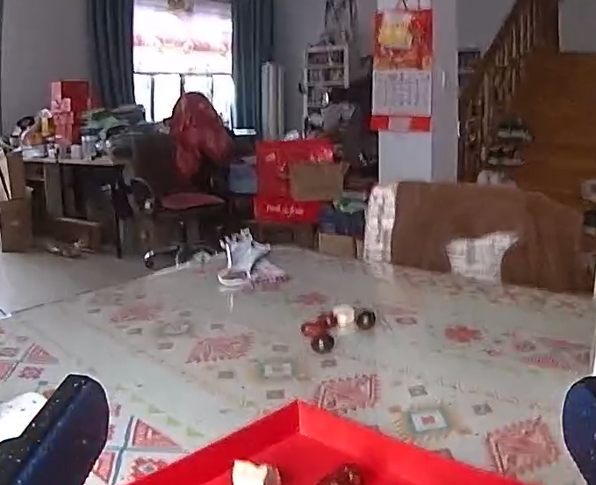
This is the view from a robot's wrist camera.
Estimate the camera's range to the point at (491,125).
about 3.82 m
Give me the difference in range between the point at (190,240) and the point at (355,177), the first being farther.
about 0.65 m
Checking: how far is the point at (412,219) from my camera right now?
about 1.14 m
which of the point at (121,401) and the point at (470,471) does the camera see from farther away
the point at (121,401)
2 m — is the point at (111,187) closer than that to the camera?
no
